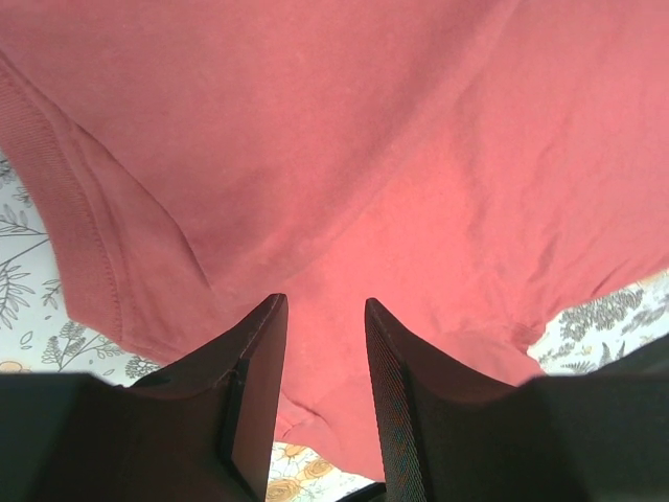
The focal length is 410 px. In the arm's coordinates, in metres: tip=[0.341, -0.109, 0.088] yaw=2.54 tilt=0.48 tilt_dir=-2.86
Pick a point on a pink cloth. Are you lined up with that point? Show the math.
Pink cloth: at (452, 161)
Spot straight below the gripper: (280, 223)
Error right in the image ≈ 0.095 m
Error up in the image ≈ 0.025 m
Image right, in the arm's axes = (cos(yaw), sin(yaw)) = (cos(2.54), sin(2.54)) = (-0.824, 0.566)
Image up, in the arm's axes = (-sin(yaw), cos(yaw)) = (-0.566, -0.824)
Move = error right × image right + error up × image up = 0.095 × (-0.824, 0.566) + 0.025 × (-0.566, -0.824) = (-0.092, 0.033) m
New position = tip + move = (0.341, -0.109) + (-0.092, 0.033) = (0.249, -0.076) m
Length of the move = √((-0.092)² + 0.033²) = 0.098 m
Lined up (within 0.02 m)? 0.098 ≥ 0.02, so no
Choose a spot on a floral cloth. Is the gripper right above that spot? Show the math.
Floral cloth: at (593, 334)
Spot straight below the gripper: (280, 223)
Error right in the image ≈ 0.269 m
Error up in the image ≈ -0.143 m
Image right, in the arm's axes = (cos(yaw), sin(yaw)) = (cos(2.54), sin(2.54)) = (-0.824, 0.566)
Image up, in the arm's axes = (-sin(yaw), cos(yaw)) = (-0.566, -0.824)
Move = error right × image right + error up × image up = 0.269 × (-0.824, 0.566) + (-0.143) × (-0.566, -0.824) = (-0.141, 0.270) m
New position = tip + move = (0.341, -0.109) + (-0.141, 0.270) = (0.200, 0.161) m
Length of the move = √((-0.141)² + 0.270²) = 0.305 m
Lined up (within 0.02 m)? 0.305 ≥ 0.02, so no
